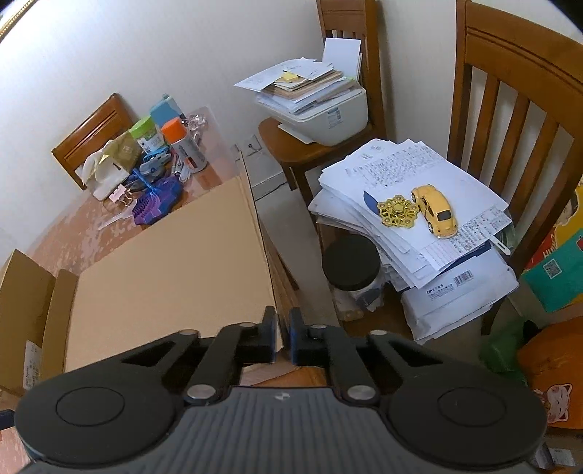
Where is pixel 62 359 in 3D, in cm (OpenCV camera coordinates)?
(-26.9, 13.4, 23.1)

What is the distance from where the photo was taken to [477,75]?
14.80 inches

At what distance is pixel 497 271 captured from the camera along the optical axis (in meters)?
0.371

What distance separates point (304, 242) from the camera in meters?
1.162

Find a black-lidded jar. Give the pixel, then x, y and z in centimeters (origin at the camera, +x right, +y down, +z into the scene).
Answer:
(352, 262), at (10.7, 1.9, 41.0)

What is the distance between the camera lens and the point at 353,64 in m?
0.740

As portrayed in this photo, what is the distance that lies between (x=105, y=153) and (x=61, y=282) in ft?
0.795

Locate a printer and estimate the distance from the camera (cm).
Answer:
(321, 112), 71.7 cm

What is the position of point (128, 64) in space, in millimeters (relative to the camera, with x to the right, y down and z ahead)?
(-608, -735, 760)

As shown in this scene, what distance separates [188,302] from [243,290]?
4.8 centimetres

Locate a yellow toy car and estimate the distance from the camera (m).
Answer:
(435, 211), 0.380 m

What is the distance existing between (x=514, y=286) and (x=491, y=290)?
5.5 cm

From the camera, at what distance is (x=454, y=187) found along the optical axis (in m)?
0.432

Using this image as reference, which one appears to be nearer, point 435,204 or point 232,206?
point 232,206

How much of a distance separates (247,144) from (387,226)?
95.3 centimetres

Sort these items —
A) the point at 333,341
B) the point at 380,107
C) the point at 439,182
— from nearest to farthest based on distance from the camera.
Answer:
1. the point at 333,341
2. the point at 439,182
3. the point at 380,107

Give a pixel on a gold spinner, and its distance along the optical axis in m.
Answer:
(397, 211), 0.434 m

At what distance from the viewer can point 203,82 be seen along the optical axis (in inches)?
36.75

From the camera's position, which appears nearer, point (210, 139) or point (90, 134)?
point (210, 139)

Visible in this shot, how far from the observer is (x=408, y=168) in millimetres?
497

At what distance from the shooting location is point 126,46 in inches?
27.64
